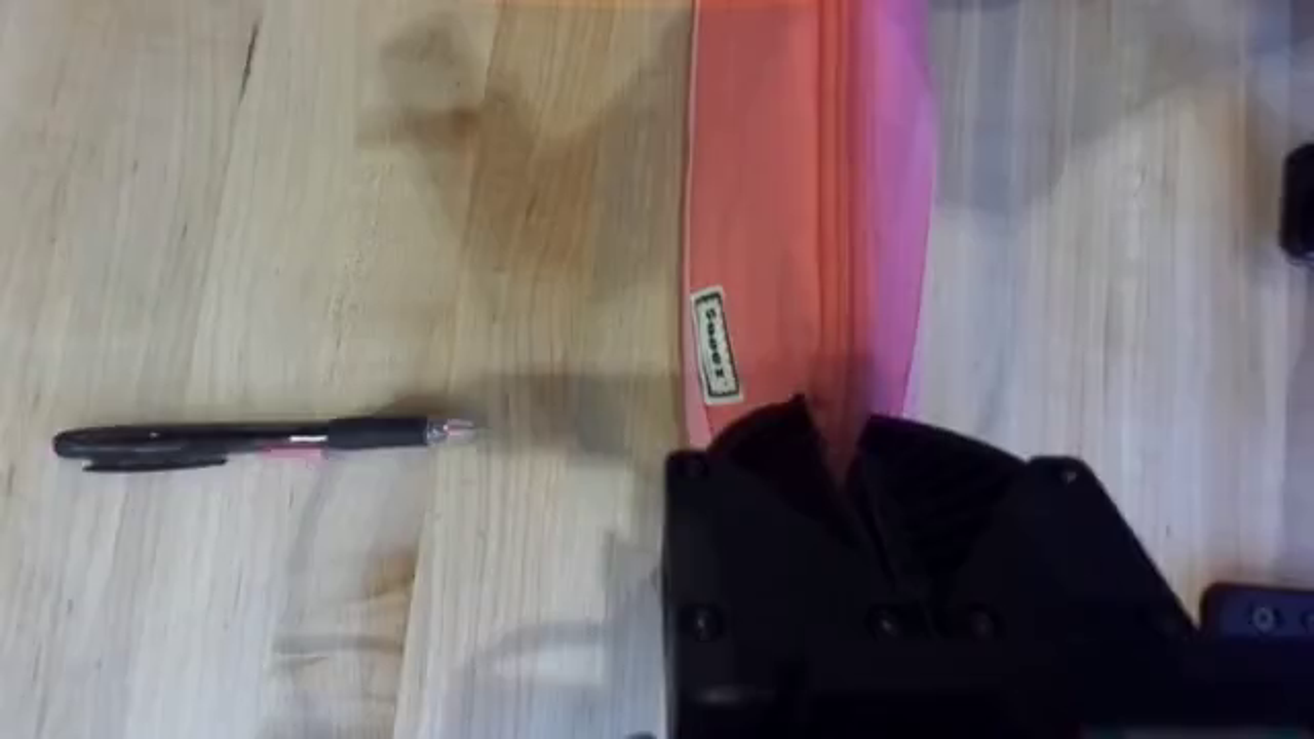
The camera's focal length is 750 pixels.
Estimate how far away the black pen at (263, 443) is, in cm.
25.6
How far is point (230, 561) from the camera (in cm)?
26.5
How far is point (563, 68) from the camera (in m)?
0.293
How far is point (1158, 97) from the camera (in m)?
0.302
